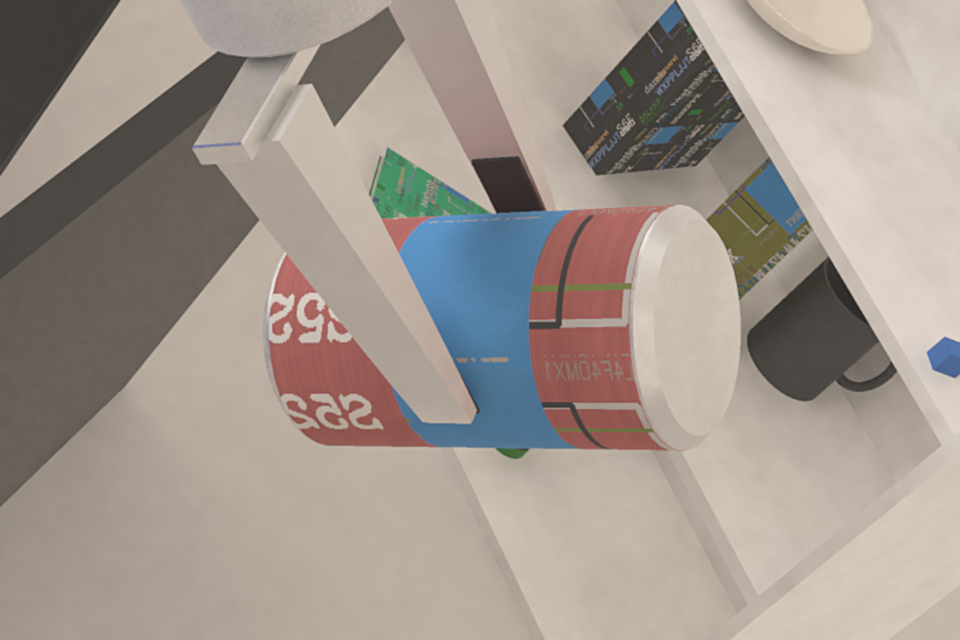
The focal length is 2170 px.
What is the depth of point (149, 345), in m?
1.81
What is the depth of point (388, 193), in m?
2.29
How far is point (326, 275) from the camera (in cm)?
54.1
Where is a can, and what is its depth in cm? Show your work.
Pixel: (531, 334)
Opposite edges: (263, 328), (740, 328)
Apparent span = 740 − 263 = 477 px
True span ≈ 13.4 cm
Distance from the camera = focal length × true span ÷ apparent span = 2170 × 13.4 ÷ 477 = 61.0 cm
